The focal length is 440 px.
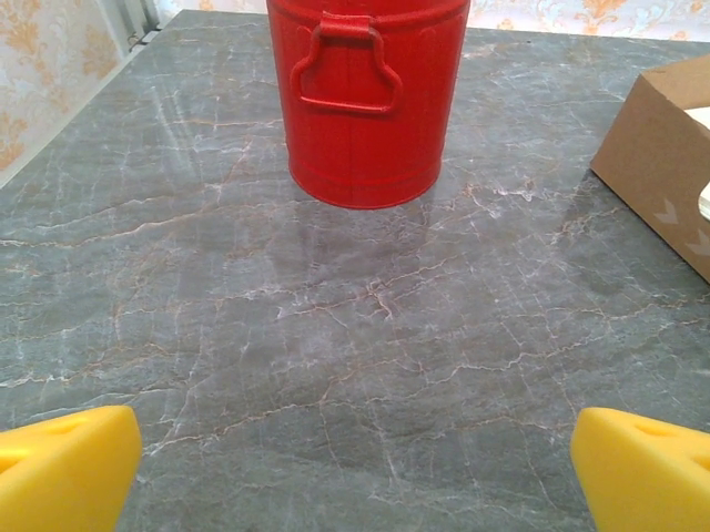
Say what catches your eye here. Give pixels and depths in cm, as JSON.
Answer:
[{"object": "bare table", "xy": [334, 334], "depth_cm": 18.9}, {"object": "red bucket", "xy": [366, 100], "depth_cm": 18.5}]

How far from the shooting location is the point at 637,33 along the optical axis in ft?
1.222

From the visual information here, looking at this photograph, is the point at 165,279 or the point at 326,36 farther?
the point at 165,279

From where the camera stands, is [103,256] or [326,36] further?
[103,256]

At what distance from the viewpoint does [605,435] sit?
0.273 ft

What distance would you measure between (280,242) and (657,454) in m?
0.180

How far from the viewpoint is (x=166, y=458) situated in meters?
0.157

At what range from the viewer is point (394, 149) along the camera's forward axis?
0.684 feet

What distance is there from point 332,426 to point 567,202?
176mm

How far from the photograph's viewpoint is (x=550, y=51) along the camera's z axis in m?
0.351

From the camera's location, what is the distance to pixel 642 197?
0.223 meters

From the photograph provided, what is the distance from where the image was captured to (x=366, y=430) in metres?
0.162

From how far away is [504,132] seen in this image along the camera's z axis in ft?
0.923

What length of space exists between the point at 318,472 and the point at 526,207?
171 millimetres

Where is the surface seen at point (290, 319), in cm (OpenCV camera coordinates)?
(-2.6, 2.3, 19.3)

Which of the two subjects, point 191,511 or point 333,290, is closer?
point 191,511

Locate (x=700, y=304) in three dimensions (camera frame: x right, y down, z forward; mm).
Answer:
(160, 17, 197)

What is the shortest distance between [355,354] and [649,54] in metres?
0.356
